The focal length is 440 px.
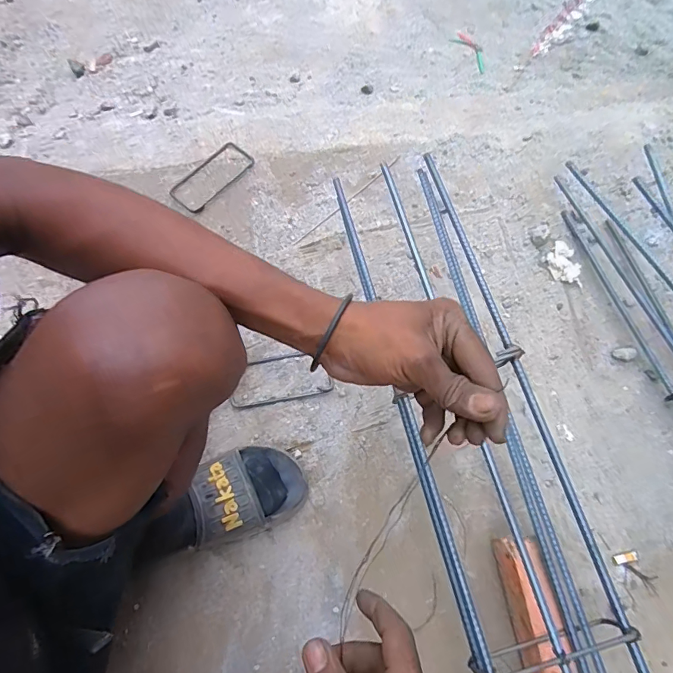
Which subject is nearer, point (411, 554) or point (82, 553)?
point (82, 553)

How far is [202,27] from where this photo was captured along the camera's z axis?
100.7 centimetres

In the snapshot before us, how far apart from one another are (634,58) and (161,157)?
1.035m

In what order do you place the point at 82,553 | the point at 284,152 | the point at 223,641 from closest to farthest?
the point at 82,553 → the point at 223,641 → the point at 284,152

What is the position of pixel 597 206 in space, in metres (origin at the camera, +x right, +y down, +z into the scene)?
(0.452, -0.225, 0.770)

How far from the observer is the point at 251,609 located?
54.0cm

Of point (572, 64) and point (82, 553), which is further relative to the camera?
point (572, 64)

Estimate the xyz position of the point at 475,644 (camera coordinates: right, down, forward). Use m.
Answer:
(0.129, 0.284, 0.410)

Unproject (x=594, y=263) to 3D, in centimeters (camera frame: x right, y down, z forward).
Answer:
(41.9, -11.8, 72.3)

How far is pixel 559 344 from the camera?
67.2 cm

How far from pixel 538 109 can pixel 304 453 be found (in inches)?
30.62

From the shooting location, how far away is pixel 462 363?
0.907 feet

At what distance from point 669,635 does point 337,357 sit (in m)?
0.564

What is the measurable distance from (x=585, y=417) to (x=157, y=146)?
838mm

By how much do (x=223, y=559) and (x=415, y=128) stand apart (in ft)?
2.535

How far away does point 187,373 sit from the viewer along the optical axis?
0.220 meters

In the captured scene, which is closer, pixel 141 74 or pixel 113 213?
pixel 113 213

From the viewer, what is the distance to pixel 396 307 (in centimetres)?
27.7

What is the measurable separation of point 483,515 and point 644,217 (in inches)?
22.89

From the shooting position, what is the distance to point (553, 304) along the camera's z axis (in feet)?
2.292

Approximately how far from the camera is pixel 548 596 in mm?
468

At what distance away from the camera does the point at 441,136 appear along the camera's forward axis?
815 mm

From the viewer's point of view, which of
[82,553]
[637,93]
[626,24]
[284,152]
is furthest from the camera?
[626,24]
